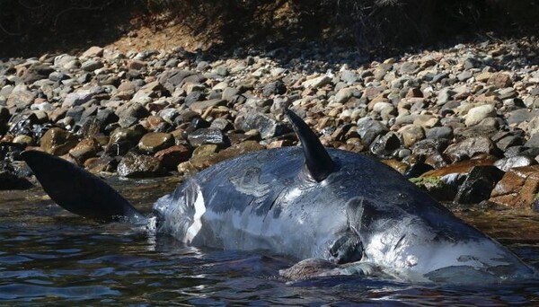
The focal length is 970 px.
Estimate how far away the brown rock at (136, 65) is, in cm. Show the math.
Edge pixels: (127, 64), (146, 65)
Actual size ≈ 35.6 cm
Size in pixels = sqrt((146 - 127)^2 + (65 - 64)^2) = 19 px
Depth = focal length * actual size / size in pixels = 970 * 35.6 / 19 = 1817.5 cm
